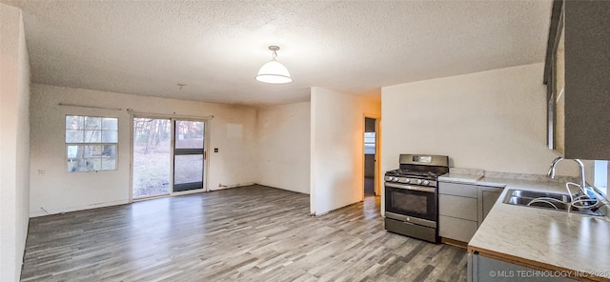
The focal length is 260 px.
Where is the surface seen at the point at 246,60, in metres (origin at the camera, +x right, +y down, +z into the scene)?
(-0.73, -1.01, 3.27)

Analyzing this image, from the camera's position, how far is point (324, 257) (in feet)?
10.1

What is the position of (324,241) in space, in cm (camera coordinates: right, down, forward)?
(27, 137, 356)

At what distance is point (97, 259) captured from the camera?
9.82 feet

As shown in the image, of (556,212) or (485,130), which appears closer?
(556,212)

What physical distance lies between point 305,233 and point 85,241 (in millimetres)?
2974

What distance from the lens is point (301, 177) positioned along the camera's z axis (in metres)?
6.88

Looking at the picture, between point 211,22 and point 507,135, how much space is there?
12.5ft

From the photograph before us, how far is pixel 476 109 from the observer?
3707 millimetres

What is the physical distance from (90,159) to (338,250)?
5184 millimetres

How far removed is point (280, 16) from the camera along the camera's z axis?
6.93 ft

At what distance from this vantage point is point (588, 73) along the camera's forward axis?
3.17 feet

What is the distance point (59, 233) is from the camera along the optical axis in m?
3.78

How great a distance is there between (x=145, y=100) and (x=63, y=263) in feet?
12.6

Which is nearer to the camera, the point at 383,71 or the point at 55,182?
the point at 383,71

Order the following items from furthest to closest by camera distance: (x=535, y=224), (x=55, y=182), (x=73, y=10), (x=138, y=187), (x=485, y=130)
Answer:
(x=138, y=187)
(x=55, y=182)
(x=485, y=130)
(x=73, y=10)
(x=535, y=224)

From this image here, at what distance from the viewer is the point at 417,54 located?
2.99 meters

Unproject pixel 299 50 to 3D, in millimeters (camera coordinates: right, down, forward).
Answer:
(-58, -998, 2902)

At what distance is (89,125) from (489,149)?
704 centimetres

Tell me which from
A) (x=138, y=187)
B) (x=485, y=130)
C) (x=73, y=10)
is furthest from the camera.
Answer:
(x=138, y=187)

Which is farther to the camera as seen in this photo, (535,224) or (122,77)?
(122,77)

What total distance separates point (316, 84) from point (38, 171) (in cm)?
518

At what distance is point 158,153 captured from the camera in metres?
6.21
